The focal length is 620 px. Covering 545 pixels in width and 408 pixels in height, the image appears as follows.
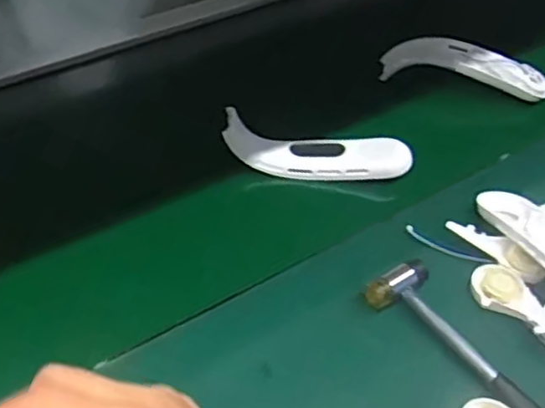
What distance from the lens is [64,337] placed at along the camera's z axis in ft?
1.941

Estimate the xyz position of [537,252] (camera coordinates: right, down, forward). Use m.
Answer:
(0.229, 0.043, 0.563)

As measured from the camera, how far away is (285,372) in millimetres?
501

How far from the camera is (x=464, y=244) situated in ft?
1.973

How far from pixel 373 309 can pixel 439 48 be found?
393mm

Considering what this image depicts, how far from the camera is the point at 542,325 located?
535 millimetres

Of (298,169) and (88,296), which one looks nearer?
(88,296)

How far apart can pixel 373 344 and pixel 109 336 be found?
0.853 feet

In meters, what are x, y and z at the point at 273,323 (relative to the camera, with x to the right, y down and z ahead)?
(0.000, 0.100, 0.518)

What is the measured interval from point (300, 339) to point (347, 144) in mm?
244

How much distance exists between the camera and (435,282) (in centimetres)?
57.9

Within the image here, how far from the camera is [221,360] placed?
486 mm

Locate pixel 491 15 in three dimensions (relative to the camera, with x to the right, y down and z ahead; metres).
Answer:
(0.562, -0.486, 1.657)

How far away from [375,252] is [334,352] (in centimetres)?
11.3

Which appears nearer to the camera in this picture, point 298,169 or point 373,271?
point 373,271

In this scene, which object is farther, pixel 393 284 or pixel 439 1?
pixel 439 1

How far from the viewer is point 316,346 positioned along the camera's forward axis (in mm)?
519

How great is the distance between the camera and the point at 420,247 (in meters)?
0.597

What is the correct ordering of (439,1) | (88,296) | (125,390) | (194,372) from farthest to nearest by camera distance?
(439,1), (88,296), (194,372), (125,390)

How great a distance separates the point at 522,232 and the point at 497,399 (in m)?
0.169

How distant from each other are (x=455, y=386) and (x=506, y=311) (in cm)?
9.0

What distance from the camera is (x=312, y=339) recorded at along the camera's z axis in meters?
0.521

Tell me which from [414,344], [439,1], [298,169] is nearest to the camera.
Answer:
[414,344]
